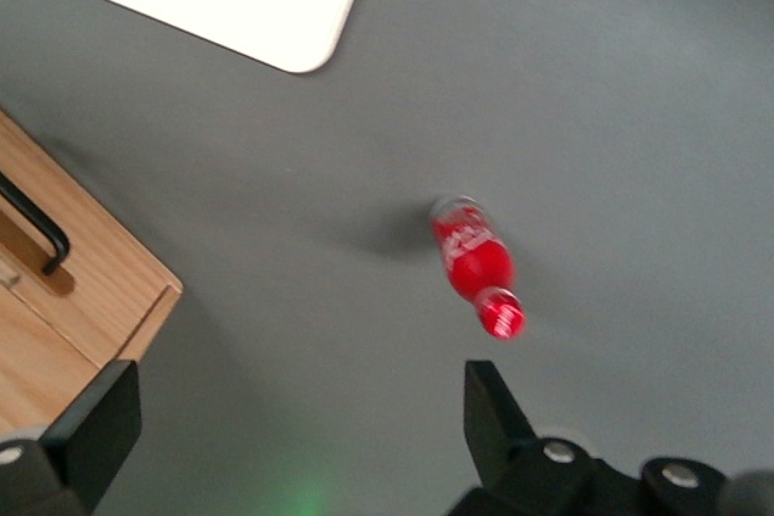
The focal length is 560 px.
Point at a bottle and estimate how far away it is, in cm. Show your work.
Location: (477, 265)
Endpoints: (451, 285), (508, 249)
Apparent span = √((508 - 451)² + (285 - 249)²) = 67 px
True span ≈ 5.3 cm
Distance from the camera = focal length · true span / apparent span = 560 · 5.3 / 67 = 44.3 cm
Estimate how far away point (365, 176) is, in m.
0.540
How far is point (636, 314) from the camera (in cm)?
57.1
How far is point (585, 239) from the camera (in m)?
0.549
